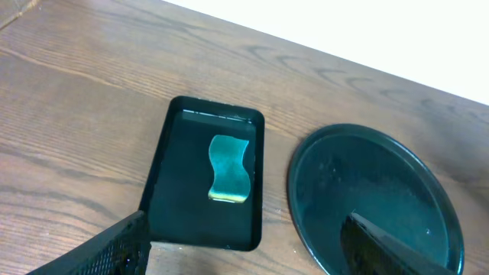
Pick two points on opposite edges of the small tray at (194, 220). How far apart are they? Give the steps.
True size: about 26.2 cm
Edge pixels: (197, 245), (213, 102)
Size in pixels = sqrt((213 - 197)^2 + (245 - 102)^2) = 144 px
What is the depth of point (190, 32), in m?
0.652
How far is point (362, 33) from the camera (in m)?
0.678
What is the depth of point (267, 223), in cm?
43.2
